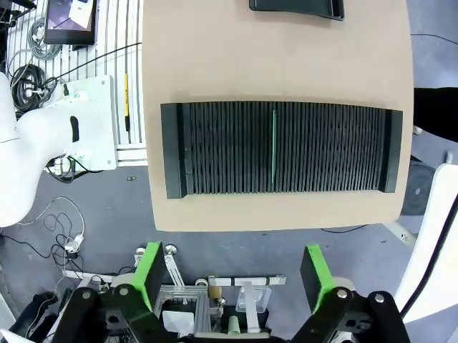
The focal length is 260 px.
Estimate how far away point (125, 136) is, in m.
0.621
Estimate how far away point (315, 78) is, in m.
0.461
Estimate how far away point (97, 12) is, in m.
0.525
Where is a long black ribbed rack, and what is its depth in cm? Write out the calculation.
Location: (226, 146)
Endpoints: (281, 102), (284, 192)
Apparent span = sqrt((284 - 281)^2 + (192 - 102)^2) = 90 px
Physical span: about 17.5 cm
Depth = focal length * physical span / apparent span = 260 * 17.5 / 90 = 50.6 cm
